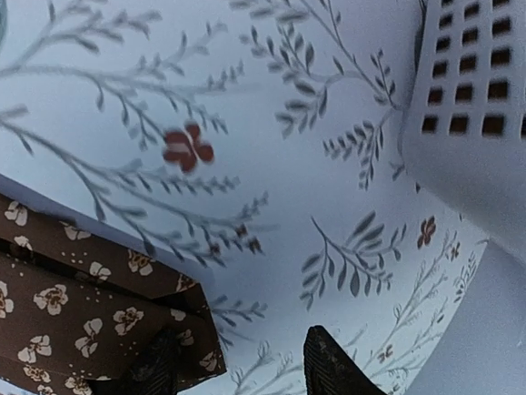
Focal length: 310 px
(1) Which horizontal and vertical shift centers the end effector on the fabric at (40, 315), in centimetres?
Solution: left by 5.7 and up by 2.3
